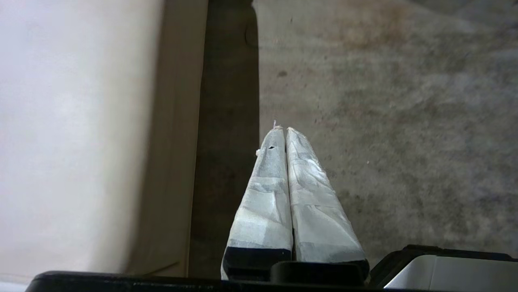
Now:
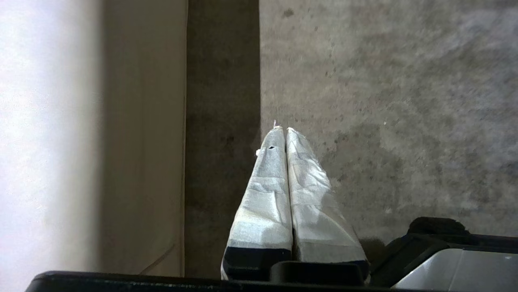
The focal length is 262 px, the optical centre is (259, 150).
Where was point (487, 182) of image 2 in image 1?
[464, 215]
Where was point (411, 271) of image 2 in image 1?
[394, 277]
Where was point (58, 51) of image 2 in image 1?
[128, 81]
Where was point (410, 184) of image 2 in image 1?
[395, 217]
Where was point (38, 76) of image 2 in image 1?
[113, 96]
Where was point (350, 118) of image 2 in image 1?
[337, 158]
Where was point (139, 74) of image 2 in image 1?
[172, 105]
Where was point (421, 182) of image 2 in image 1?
[405, 215]
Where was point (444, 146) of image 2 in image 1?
[422, 182]
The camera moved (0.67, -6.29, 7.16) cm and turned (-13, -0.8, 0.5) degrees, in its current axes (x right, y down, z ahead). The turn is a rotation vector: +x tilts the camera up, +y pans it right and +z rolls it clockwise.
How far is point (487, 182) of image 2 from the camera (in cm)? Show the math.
In image 1: (464, 215)
Lens distortion: small
With the camera's turn undone = (464, 215) rotated by (13, 0.8, -0.5) degrees = (464, 153)
Parallax in y = 153 − 182 = -29 px
Pixels from centre = 153 − 150 = 3 px
Depth = (focal length × move down − pixels from centre × move ahead) ÷ parallax = (262 × (-6.29) − 3 × 7.16) ÷ (-29) = (-1647.98 − 21.48) ÷ (-29) = -1669.46 ÷ (-29) = 57.6 cm
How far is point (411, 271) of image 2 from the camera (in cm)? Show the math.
In image 1: (394, 277)
Lens distortion: small
With the camera's turn undone = (394, 277) rotated by (13, 0.8, -0.5) degrees = (389, 209)
Parallax in y = 209 − 271 = -62 px
Pixels from centre = 209 − 150 = 59 px
Depth = (focal length × move down − pixels from centre × move ahead) ÷ parallax = (262 × (-6.29) − 59 × 7.16) ÷ (-62) = (-1647.98 − 422.44) ÷ (-62) = -2070.42 ÷ (-62) = 33.4 cm
